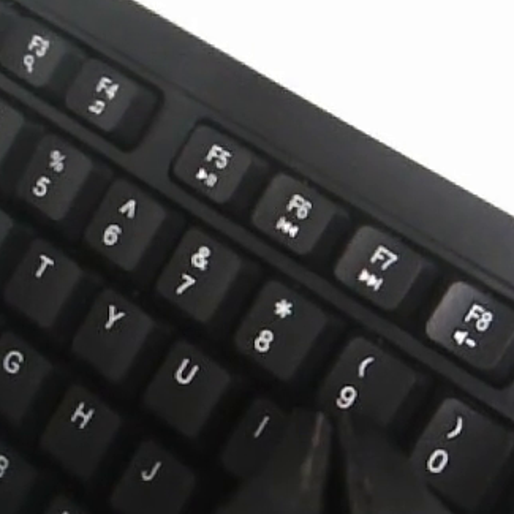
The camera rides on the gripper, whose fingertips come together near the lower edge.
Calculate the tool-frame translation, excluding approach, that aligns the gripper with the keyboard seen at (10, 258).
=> 0.065 m left; 0.023 m up
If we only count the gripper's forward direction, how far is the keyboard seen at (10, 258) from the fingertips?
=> 0.052 m
